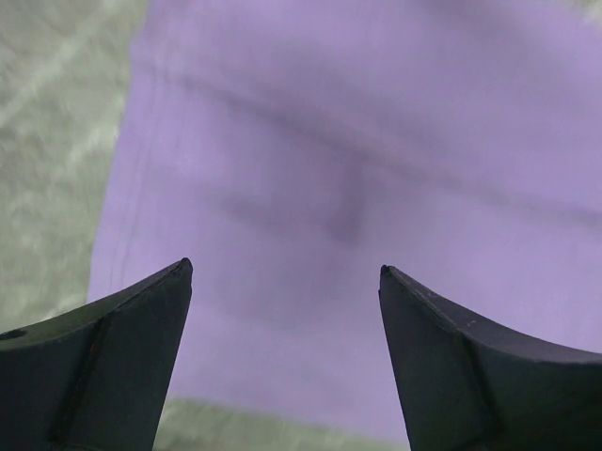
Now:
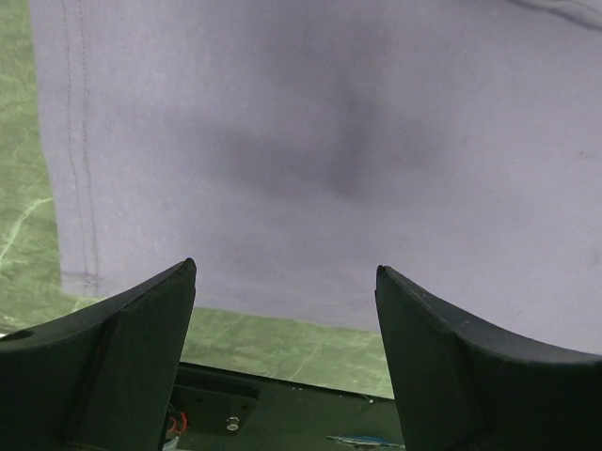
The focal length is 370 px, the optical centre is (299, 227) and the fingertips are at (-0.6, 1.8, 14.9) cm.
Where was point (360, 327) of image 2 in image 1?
[336, 422]
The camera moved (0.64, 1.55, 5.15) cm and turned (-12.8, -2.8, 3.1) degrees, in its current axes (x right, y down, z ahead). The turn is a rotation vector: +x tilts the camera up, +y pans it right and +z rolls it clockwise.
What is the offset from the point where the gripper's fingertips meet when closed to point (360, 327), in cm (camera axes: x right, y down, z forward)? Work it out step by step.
Match in image 1: (336, 422)
Lens distortion: small
With the camera's turn undone = (336, 422) rotated by (12.8, 2.8, -3.1) degrees = (358, 324)
Disparity in y = 324 - 327 = -3 px, too small to triangulate
Estimated depth ≈ 28.7 cm
Right of the camera = (x - centre x) * depth / focal length = (360 - 299) * 28.7 / 370 = 4.7 cm
Down from the camera = (y - centre y) * depth / focal length = (327 - 227) * 28.7 / 370 = 7.8 cm
Offset = (right, down, depth) - fingertips = (4.7, 7.8, 28.7) - (-0.6, 1.8, 14.9) = (5.3, 6.0, 13.8) cm
If I closed now, would that point be between the fingertips? no
